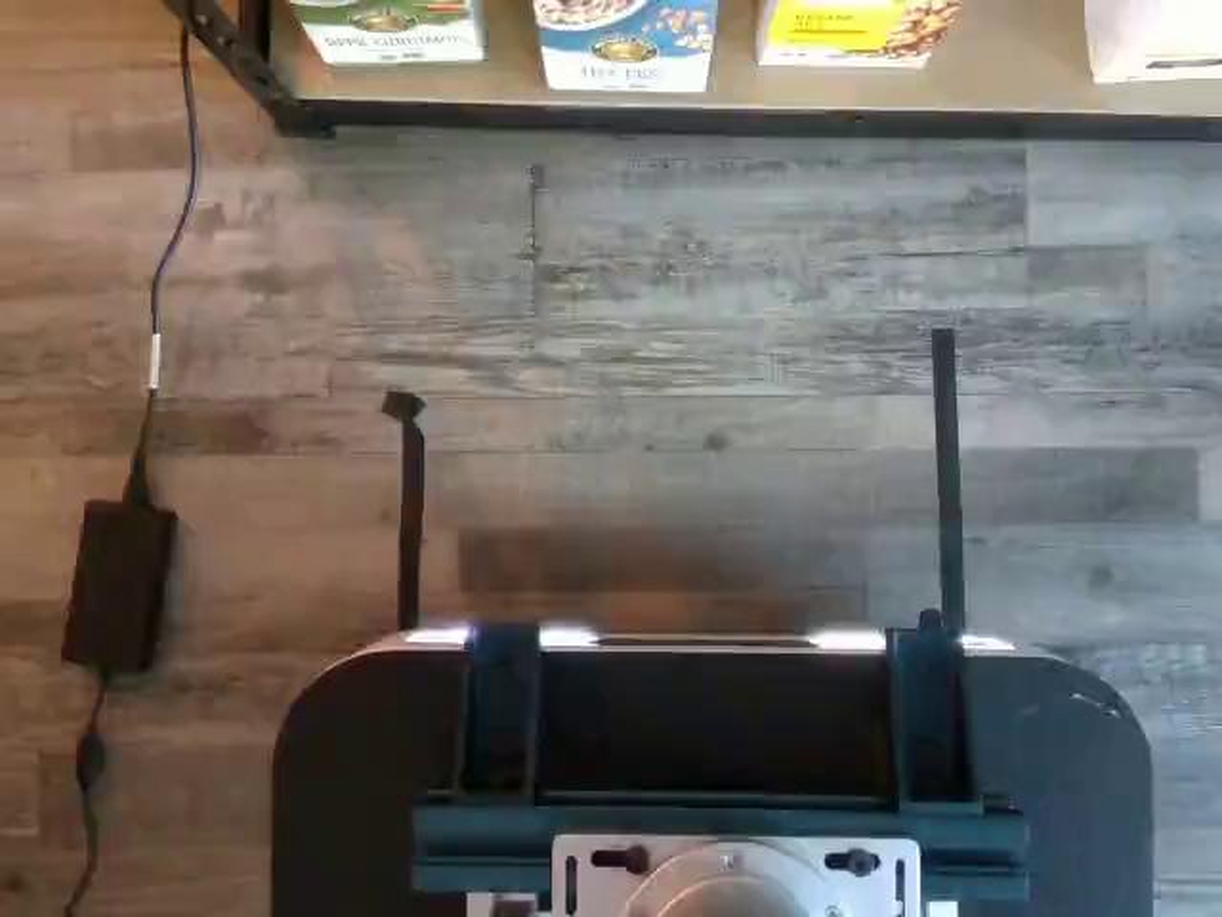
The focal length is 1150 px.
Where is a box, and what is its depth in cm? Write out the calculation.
Pixel: (350, 29)
Edge pixels: (306, 32), (482, 32)
Size in the image = 482 - 306 = 176 px
Actual size ≈ 12.9 cm
Depth = focal length · actual size / size in the image = 1150 · 12.9 / 176 = 84.3 cm
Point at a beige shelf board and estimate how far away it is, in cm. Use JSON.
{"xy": [1012, 58], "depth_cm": 92.0}
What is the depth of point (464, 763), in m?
0.625
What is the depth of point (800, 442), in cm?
99.0
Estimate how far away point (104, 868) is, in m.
0.992
